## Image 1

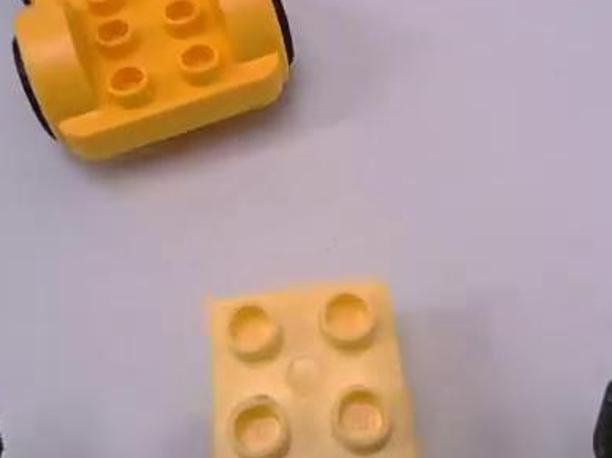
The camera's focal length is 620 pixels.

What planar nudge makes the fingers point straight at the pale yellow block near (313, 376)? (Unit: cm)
right by 0.3 centimetres; up by 0.4 centimetres
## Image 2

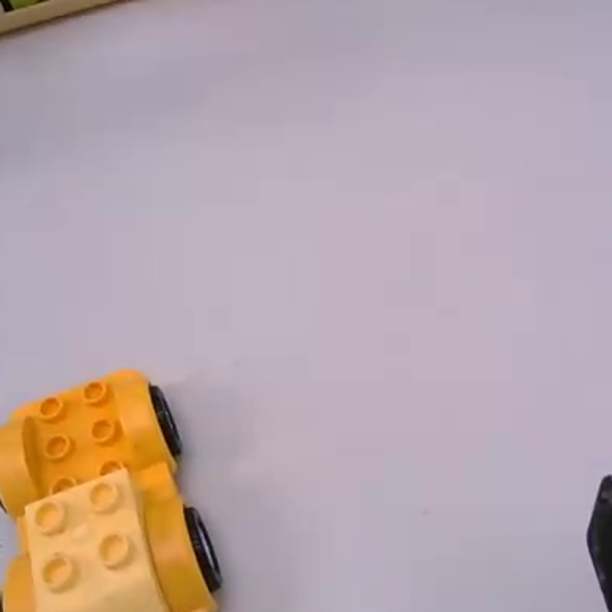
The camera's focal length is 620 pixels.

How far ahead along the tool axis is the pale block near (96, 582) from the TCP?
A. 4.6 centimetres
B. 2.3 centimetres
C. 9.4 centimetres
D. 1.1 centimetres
A. 4.6 centimetres
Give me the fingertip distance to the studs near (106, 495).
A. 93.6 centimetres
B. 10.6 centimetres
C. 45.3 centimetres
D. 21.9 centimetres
B. 10.6 centimetres
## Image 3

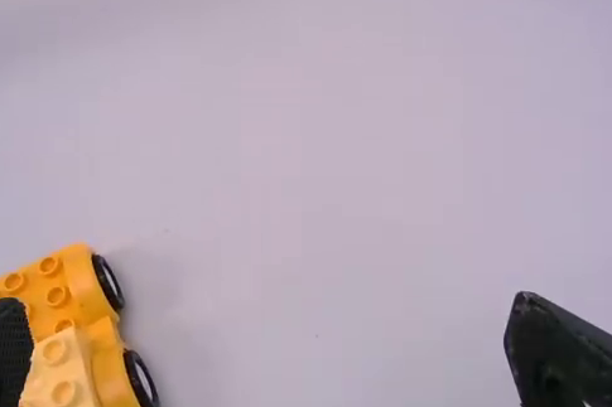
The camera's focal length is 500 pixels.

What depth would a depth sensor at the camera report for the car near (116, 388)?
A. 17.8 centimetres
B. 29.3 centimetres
A. 17.8 centimetres
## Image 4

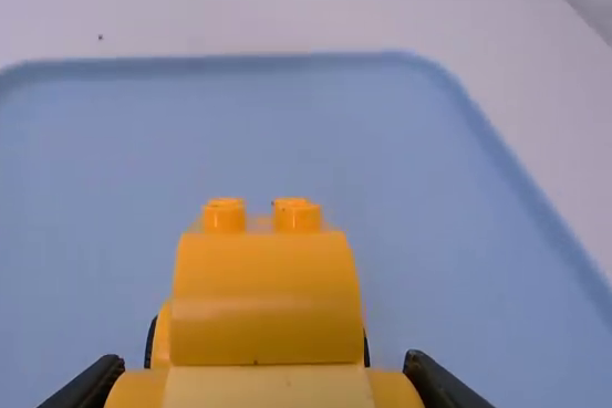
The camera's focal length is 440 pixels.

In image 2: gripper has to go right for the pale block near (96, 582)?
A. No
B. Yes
A. No
